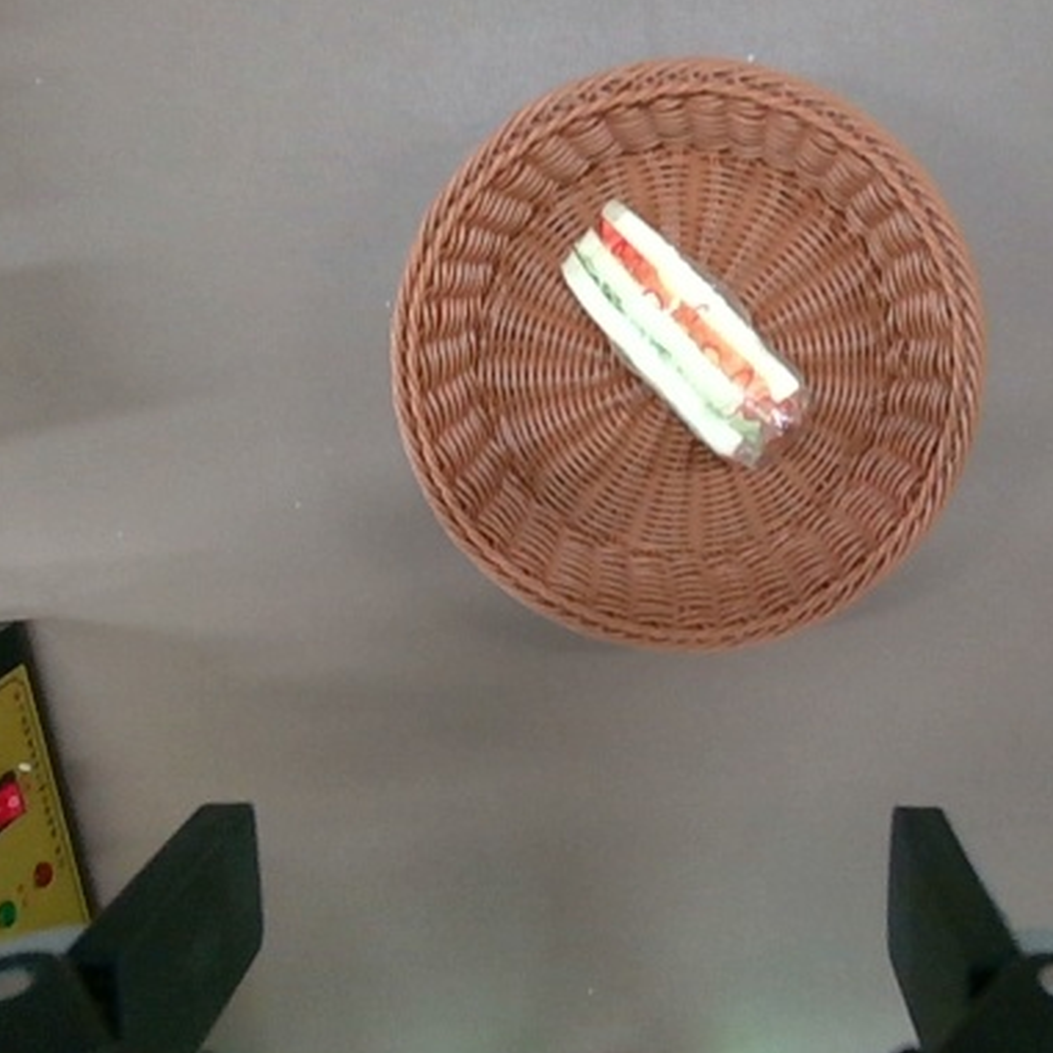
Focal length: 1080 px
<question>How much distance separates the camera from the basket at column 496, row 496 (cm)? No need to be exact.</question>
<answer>approx. 57 centimeters</answer>
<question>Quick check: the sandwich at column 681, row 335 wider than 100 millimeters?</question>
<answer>no</answer>
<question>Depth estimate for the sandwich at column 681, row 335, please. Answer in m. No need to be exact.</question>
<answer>approx. 0.49 meters</answer>
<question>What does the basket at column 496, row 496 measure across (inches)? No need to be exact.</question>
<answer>approx. 11 inches</answer>
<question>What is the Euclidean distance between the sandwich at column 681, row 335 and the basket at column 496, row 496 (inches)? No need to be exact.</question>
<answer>approx. 6 inches</answer>
